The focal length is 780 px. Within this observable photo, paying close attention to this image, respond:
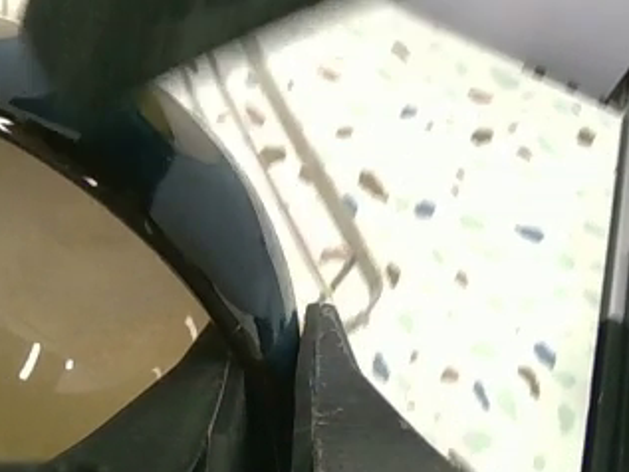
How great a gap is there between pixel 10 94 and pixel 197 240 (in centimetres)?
3.1

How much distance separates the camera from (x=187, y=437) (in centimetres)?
8.4

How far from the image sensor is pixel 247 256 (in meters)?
0.117

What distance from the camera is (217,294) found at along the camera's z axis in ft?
0.346

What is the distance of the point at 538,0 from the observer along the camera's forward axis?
625mm

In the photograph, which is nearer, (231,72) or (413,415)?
(413,415)

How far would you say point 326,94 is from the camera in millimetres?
534

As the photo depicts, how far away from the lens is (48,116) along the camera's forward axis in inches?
3.84

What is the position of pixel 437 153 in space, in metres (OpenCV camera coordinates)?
(0.084, -0.057, 0.528)

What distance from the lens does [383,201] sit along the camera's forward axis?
48.9cm

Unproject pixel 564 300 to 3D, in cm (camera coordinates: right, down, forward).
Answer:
(15.5, 4.0, 48.1)

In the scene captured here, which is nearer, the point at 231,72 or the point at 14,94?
the point at 14,94

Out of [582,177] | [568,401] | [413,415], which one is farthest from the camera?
[582,177]

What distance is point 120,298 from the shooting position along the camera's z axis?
6.09 inches

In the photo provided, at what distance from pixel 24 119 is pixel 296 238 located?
0.359m

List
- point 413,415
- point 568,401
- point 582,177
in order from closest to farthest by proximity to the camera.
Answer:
point 413,415, point 568,401, point 582,177

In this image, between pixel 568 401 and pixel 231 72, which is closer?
pixel 568 401

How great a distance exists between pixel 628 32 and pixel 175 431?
24.68 inches

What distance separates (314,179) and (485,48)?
0.737 ft

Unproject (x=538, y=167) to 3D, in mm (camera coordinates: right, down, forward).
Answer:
(160, -49, 547)

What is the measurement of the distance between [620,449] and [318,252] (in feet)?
0.640

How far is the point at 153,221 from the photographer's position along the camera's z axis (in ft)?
0.330
